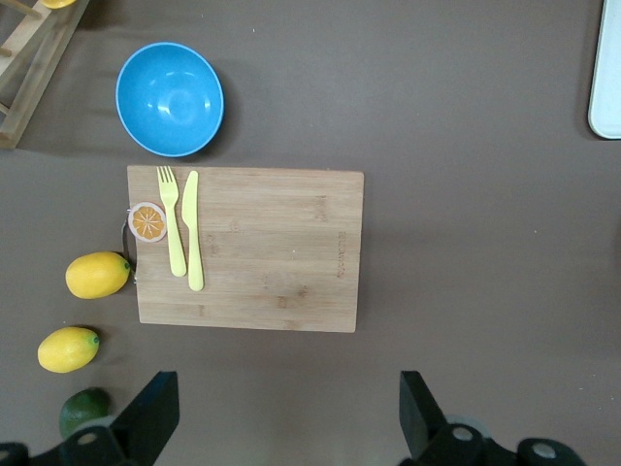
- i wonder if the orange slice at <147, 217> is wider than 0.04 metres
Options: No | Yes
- Yes
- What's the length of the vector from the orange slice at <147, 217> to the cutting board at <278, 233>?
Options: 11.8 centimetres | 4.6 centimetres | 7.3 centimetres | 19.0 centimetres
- 19.0 centimetres
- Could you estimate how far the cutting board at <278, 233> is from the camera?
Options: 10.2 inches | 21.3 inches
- 21.3 inches
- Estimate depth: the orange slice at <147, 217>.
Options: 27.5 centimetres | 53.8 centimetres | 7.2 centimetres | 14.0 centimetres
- 53.8 centimetres
